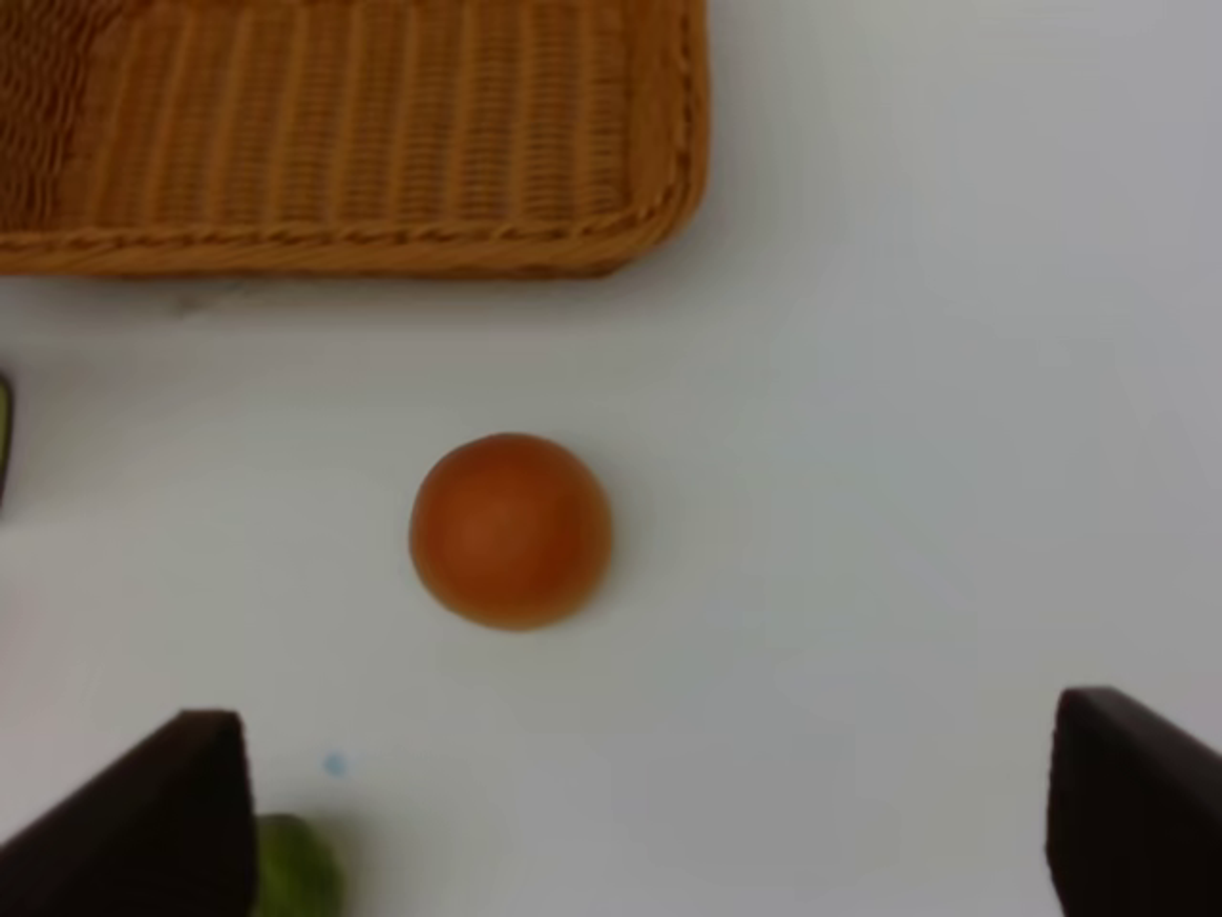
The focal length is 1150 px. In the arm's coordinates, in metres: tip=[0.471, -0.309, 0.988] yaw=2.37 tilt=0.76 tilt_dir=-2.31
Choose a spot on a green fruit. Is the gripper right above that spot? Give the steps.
Green fruit: pixel (296, 868)
Where the gripper would land: (651, 865)
Offset right in the picture ≈ -0.105 m
Offset up in the picture ≈ 0.000 m
Picture right, in the arm's axes = (cos(yaw), sin(yaw)) = (cos(2.37), sin(2.37)) = (-0.717, 0.697)
Picture up, in the arm's axes = (-sin(yaw), cos(yaw)) = (-0.697, -0.717)
Move = offset right × picture right + offset up × picture up = -0.105 × (-0.717, 0.697) + 0.000 × (-0.697, -0.717) = (0.075, -0.073) m
Goal = tip + move = (0.471, -0.309) + (0.075, -0.073) = (0.546, -0.382) m
Distance to move = √(0.075² + (-0.073)²) = 0.105 m
Lined up (within 0.02 m)? 0.105 ≥ 0.02, so no
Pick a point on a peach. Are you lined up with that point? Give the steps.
Peach: pixel (510, 532)
Where the gripper would land: (651, 865)
Offset right in the picture ≈ -0.042 m
Offset up in the picture ≈ 0.096 m
Picture right, in the arm's axes = (cos(yaw), sin(yaw)) = (cos(2.37), sin(2.37)) = (-0.717, 0.697)
Picture up, in the arm's axes = (-sin(yaw), cos(yaw)) = (-0.697, -0.717)
Move = offset right × picture right + offset up × picture up = -0.042 × (-0.717, 0.697) + 0.096 × (-0.697, -0.717) = (-0.037, -0.098) m
Goal = tip + move = (0.471, -0.309) + (-0.037, -0.098) = (0.434, -0.407) m
Distance to move = √((-0.037)² + (-0.098)²) = 0.105 m
Lined up (within 0.02 m)? 0.105 ≥ 0.02, so no
